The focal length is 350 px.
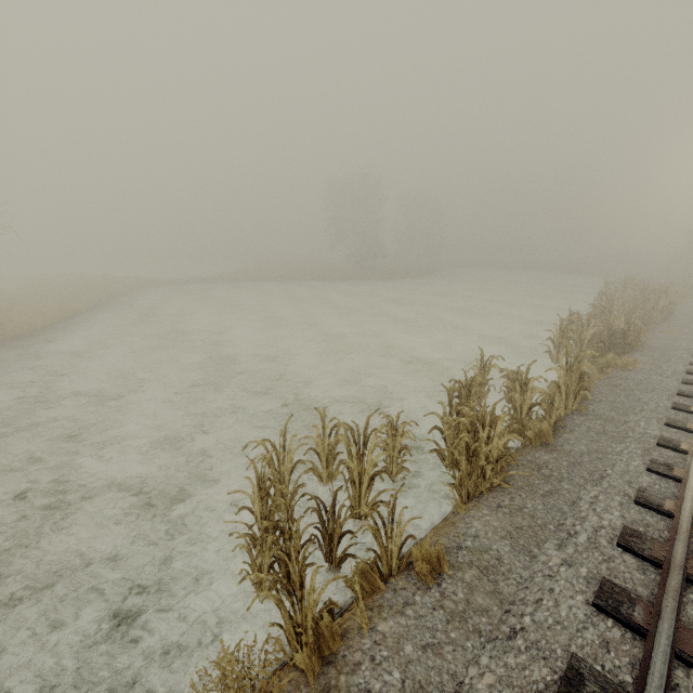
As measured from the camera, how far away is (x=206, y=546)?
4988 millimetres

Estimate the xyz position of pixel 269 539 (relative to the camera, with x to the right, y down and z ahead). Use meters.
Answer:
(-0.87, 2.18, 3.91)

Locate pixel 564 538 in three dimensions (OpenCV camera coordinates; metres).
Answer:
(2.58, 2.27, 4.09)

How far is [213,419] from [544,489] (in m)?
7.06

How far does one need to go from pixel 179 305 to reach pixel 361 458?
72.0ft

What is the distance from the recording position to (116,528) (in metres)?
5.27

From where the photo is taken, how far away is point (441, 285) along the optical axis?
114ft

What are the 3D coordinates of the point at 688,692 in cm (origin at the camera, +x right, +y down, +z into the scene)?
(259, 262, 262)

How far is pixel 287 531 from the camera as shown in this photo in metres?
4.05

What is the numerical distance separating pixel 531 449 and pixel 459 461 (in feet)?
5.70

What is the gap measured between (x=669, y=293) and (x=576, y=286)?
19.0 metres

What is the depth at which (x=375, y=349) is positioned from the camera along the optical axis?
47.2 ft

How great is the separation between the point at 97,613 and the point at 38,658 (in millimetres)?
556

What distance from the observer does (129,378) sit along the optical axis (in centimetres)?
1094

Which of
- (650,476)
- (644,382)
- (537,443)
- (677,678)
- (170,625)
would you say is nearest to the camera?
(677,678)

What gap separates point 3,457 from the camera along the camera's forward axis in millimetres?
6938

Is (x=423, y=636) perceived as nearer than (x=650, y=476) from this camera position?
Yes

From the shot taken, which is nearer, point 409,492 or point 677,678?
point 677,678

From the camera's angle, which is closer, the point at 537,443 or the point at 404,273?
the point at 537,443

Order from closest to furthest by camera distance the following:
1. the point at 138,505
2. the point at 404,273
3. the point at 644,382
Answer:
the point at 138,505 < the point at 644,382 < the point at 404,273

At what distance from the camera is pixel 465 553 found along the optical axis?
398 cm
